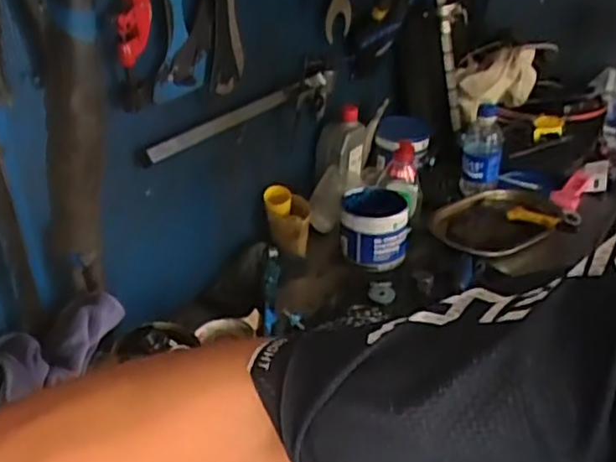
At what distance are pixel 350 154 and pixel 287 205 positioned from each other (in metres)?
0.177

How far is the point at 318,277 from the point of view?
98.0cm

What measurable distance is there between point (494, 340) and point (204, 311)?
65.8cm

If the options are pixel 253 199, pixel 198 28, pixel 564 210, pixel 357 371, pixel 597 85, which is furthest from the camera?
pixel 597 85

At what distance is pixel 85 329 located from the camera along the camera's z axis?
0.637 meters

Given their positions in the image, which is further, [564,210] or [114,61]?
[564,210]

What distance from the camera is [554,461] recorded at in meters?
0.265

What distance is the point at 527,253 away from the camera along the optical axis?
40.85 inches

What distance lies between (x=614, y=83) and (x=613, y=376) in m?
1.199

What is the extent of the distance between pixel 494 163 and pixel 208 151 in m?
0.553

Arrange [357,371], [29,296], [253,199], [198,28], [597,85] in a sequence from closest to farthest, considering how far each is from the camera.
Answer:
[357,371]
[29,296]
[198,28]
[253,199]
[597,85]

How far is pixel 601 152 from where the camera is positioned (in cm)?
124.0

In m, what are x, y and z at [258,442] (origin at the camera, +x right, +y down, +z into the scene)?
(-0.026, 0.107, 0.329)

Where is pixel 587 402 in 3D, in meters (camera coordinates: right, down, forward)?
(0.103, 0.063, 0.254)

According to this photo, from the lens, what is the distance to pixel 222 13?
2.484 feet

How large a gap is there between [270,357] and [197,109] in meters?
0.505

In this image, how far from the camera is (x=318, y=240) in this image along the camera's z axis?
1.048 meters

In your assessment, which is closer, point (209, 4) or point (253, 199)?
point (209, 4)

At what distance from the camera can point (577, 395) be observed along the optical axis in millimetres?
256

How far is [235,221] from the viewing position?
3.065 feet

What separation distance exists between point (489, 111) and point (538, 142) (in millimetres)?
167

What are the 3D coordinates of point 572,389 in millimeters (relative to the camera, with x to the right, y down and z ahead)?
(98, 59, 256)

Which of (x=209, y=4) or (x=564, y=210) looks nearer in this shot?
(x=209, y=4)
